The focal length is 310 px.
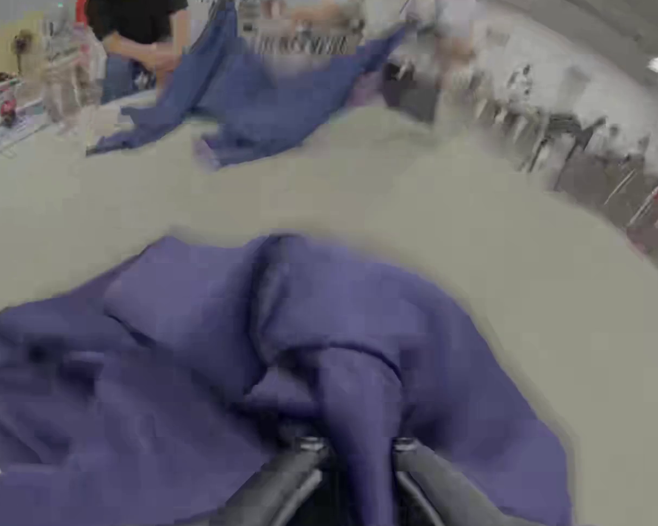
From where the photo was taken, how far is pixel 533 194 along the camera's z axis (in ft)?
2.161

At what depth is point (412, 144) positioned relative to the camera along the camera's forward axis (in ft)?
2.182

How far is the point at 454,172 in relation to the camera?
59.6cm

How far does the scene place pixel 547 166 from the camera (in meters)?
2.322

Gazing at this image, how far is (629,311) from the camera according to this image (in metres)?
0.389

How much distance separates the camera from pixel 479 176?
62.3 centimetres

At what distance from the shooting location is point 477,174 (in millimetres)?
627

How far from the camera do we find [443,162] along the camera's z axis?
0.630 m
